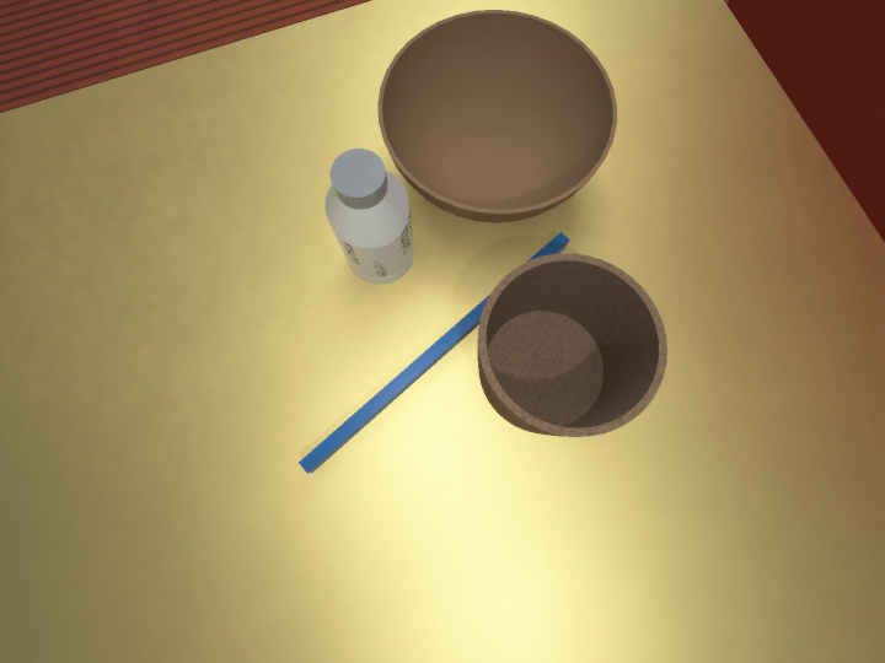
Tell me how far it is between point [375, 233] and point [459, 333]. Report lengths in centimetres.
9.2
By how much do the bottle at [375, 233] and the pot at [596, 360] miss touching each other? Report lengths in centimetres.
6.9
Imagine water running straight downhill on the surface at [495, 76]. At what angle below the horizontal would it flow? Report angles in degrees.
49
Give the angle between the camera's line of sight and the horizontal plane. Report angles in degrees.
75
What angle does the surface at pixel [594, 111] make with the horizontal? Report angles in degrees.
69
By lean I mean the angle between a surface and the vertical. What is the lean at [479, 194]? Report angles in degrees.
80
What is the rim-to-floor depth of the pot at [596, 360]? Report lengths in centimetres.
7.8
